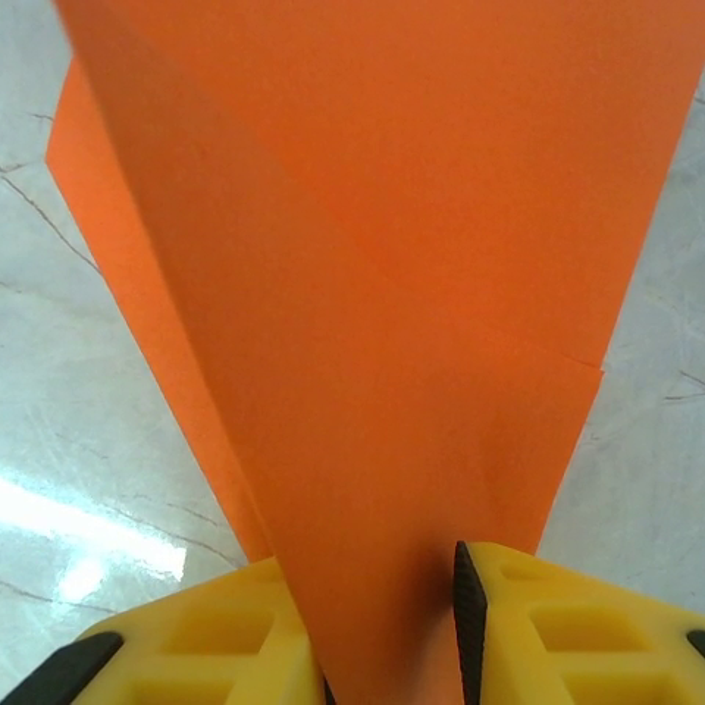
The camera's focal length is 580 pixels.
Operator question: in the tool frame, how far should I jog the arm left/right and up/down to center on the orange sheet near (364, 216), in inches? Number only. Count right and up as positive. -0.2, 2.1
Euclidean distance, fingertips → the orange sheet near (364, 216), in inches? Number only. 2.2
